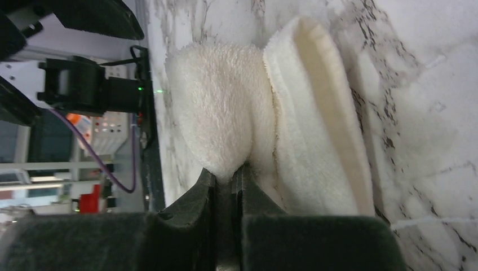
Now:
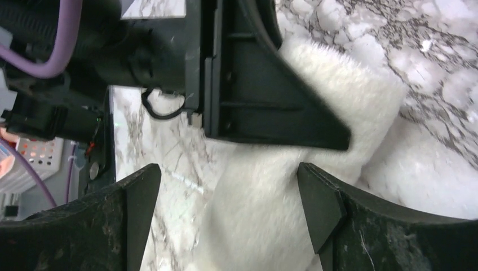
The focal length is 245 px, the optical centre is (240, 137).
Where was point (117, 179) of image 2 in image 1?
[160, 150]
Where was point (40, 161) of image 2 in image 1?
[112, 130]
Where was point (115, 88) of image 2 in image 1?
[151, 54]
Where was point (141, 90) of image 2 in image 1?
[168, 53]
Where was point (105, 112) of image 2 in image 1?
[147, 80]
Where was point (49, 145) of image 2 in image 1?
[117, 115]
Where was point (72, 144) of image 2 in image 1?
[132, 112]
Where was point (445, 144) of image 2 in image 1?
out of view
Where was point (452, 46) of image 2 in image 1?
out of view
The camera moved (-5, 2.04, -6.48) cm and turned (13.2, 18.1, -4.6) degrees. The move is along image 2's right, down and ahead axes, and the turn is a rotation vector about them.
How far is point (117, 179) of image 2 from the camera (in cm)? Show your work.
Same point in image 1: (160, 150)
Lens distortion: small
Without the rotation = (160, 150) rotated by (-13.2, -18.1, 4.6) degrees = (51, 205)
Disparity in x = 51 - 117 = -66 px
Pixels from centre = 51 - 240 = -189 px
Depth = (focal length × move right - pixels from centre × move ahead) / disparity = (245 × (-5) - (-189) × (-6.48)) / (-66) = (-1225 - 1224.72) / (-66) = -2449.72 / (-66) = 37.1 cm
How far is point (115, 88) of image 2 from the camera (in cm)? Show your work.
Same point in image 1: (151, 54)
Lens distortion: small
Without the rotation = (151, 54) rotated by (-13.2, -18.1, 4.6) degrees = (63, 94)
Disparity in x = 63 - 115 = -52 px
Pixels from centre = 63 - 240 = -177 px
Depth = (focal length × move right - pixels from centre × move ahead) / disparity = (245 × (-5) - (-177) × (-6.48)) / (-52) = (-1225 - 1146.96) / (-52) = -2371.96 / (-52) = 45.6 cm
